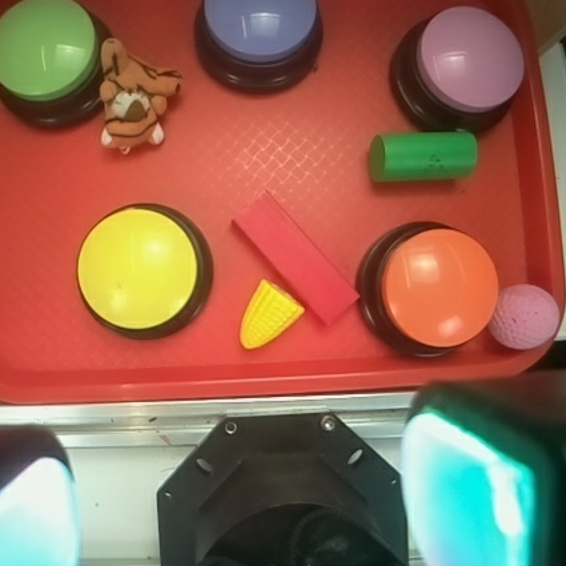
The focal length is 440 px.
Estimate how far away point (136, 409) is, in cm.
27.7
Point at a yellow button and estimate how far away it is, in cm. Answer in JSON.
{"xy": [141, 268], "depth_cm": 25.5}
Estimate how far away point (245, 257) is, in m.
0.291
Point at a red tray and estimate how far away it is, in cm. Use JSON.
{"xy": [25, 330], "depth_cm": 28.4}
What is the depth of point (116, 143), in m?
0.279
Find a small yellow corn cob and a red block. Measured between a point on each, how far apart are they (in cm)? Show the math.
Small yellow corn cob: pixel (271, 314), depth ≈ 26.8 cm
Red block: pixel (294, 255), depth ≈ 28.0 cm
Difference in the image plane ≈ 4.1 cm
Depth difference = 28.0 - 26.8 = 1.2 cm
Distance = √(difference in the image plane² + depth difference²) = √(4.1² + 1.2²) = 4.3 cm
